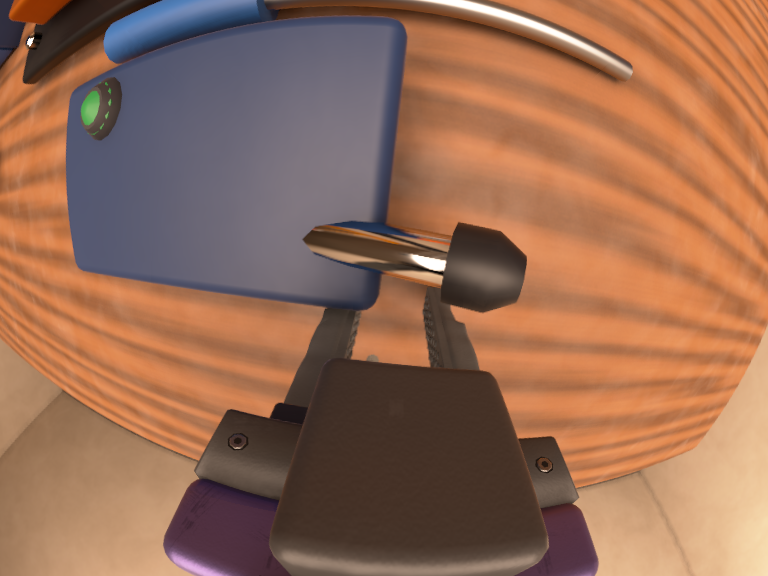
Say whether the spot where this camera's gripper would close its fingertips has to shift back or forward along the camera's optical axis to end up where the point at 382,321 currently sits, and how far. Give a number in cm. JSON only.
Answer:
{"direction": "forward", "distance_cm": 2.1}

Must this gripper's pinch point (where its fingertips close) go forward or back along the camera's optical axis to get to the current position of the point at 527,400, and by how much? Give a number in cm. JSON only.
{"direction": "forward", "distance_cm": 4.5}

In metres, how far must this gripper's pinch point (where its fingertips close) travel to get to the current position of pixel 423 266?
0.078

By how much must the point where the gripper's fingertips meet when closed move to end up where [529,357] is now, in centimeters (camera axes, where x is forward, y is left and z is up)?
(2.8, -10.1, -4.6)

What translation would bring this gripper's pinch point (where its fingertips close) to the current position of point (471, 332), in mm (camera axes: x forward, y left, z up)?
(22, -52, -25)

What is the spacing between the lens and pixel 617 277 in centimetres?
17.0

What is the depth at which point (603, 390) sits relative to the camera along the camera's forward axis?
21.0 cm

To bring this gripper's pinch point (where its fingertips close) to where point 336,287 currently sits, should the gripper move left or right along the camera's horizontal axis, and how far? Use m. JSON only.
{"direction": "left", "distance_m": 0.024}

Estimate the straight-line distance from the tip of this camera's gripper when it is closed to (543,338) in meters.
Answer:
0.115

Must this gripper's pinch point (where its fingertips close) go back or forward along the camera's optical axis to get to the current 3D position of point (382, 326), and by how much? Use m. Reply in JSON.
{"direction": "forward", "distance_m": 0.022}

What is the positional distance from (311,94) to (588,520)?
9.312ft

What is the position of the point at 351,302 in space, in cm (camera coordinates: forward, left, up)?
(11.6, 1.3, -0.6)

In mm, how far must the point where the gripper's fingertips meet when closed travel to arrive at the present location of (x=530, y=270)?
88

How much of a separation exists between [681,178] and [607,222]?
94 millimetres

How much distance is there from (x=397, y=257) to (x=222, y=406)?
0.238m

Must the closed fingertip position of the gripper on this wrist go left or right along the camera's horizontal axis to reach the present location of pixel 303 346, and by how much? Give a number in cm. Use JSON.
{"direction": "left", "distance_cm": 6.2}

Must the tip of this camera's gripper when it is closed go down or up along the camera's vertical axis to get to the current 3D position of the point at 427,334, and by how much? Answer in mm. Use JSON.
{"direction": "down", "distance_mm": 18}

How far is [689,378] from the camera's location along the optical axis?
0.686 feet

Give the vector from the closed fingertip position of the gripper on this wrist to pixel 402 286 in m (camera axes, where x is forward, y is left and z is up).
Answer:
(0.011, -0.005, 0.006)

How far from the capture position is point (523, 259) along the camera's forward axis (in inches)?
3.30
